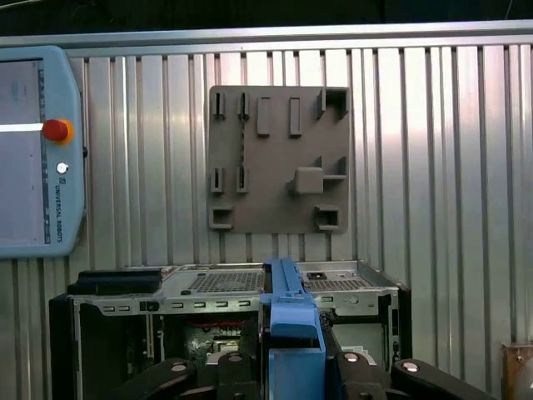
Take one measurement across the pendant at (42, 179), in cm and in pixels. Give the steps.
Real size ~ 29.2 cm
Endpoints: (42, 46), (42, 257)
Size in the image = 257 - 46 = 211 px
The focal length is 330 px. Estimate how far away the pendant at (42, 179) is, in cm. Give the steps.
Distance = focal length * real size / size in the image = 330 * 29.2 / 211 = 45.7 cm
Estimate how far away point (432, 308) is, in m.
0.494
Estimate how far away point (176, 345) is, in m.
0.453
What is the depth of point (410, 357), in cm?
32.5
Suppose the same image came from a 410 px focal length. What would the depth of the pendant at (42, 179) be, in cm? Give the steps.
Distance = focal length * real size / size in the image = 410 * 29.2 / 211 = 56.7 cm
